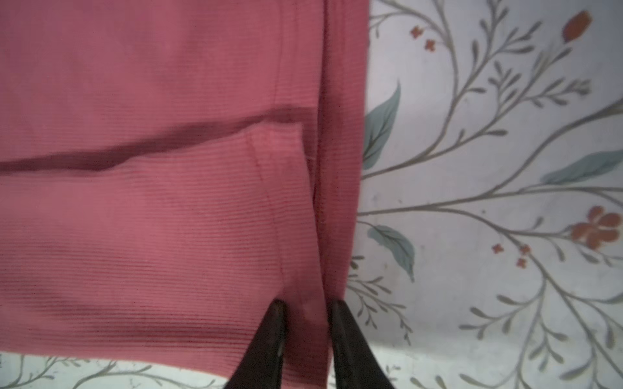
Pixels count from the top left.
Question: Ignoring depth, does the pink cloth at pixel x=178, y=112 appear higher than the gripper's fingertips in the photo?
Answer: Yes

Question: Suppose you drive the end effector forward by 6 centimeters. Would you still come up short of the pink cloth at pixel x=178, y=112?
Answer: No

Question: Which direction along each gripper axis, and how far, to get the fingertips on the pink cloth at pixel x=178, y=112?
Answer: Left: 5.2 centimeters, then up: 7.4 centimeters, then forward: 3.2 centimeters

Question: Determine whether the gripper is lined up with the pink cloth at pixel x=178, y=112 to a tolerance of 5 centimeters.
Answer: No

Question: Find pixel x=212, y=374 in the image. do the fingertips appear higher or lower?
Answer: Higher

